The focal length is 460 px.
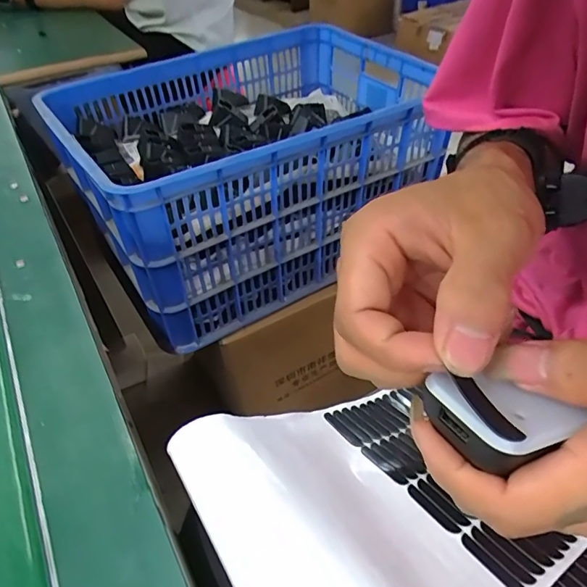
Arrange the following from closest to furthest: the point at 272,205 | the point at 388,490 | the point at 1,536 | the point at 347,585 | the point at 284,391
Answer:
the point at 347,585 → the point at 1,536 → the point at 388,490 → the point at 272,205 → the point at 284,391

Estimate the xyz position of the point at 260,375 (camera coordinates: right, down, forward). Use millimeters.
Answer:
(-61, 151, 852)

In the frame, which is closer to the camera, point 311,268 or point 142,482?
point 142,482

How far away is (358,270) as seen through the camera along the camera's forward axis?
179mm

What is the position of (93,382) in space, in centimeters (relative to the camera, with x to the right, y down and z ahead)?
(-13.2, 5.9, 30.3)

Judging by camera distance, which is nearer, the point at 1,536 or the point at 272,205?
the point at 1,536

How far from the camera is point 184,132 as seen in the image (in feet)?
2.566

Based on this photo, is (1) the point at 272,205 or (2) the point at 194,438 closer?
(2) the point at 194,438

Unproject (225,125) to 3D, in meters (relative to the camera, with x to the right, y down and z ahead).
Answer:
(-0.117, -0.286, 0.783)

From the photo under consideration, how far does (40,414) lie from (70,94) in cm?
69.8

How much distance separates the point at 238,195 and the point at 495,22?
37.9 cm

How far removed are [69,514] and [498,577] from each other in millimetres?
222

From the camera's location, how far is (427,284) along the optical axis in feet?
0.705

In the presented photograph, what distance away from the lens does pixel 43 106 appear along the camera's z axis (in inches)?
28.74

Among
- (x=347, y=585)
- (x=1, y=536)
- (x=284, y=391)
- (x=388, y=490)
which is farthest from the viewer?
(x=284, y=391)

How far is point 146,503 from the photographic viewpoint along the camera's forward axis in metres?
0.235

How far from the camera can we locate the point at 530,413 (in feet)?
0.513

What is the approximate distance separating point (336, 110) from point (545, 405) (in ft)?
2.808

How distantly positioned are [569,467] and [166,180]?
489mm

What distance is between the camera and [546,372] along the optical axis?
0.160 meters

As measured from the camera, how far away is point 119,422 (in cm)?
27.9

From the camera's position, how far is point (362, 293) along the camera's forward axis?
0.575 feet

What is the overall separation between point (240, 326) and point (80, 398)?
0.458 metres
